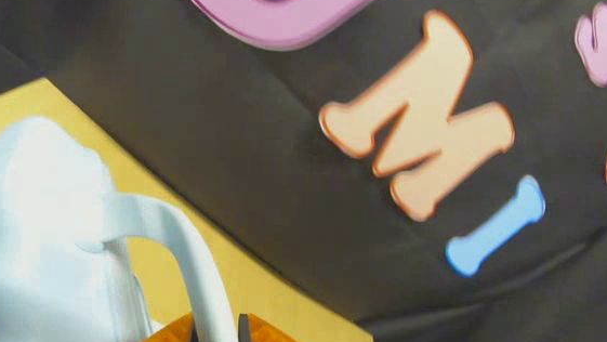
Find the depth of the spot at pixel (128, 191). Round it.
23 inches

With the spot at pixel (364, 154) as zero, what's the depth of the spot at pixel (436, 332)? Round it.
17 inches

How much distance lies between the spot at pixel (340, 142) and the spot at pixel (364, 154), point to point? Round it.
2 inches

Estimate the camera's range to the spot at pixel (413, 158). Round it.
24 inches

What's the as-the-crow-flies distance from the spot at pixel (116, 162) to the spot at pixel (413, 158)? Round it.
22 inches

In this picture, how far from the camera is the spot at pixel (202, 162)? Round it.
24 inches

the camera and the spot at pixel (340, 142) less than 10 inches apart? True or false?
false

